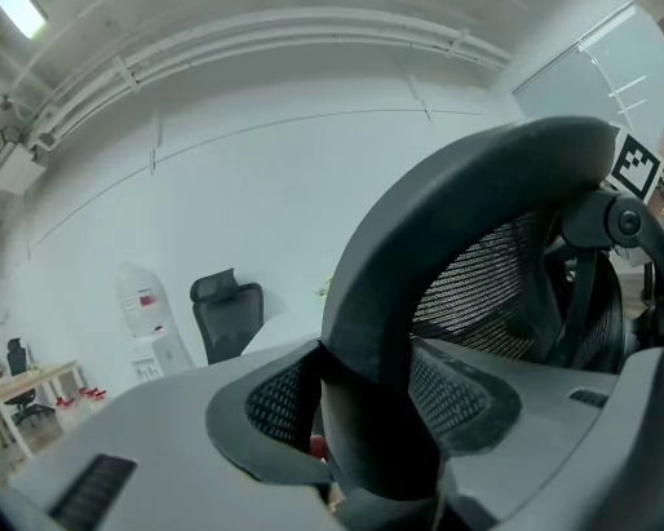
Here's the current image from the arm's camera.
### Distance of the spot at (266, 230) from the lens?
1.50 metres

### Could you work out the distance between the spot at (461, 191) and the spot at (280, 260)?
1.50 metres

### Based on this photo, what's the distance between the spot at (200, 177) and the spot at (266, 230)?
0.78 metres

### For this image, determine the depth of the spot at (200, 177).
1.46 metres

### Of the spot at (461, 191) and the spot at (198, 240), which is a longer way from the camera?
the spot at (198, 240)

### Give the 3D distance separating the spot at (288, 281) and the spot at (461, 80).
3.50 metres

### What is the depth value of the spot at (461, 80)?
1.72 metres

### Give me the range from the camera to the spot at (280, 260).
1.50 metres

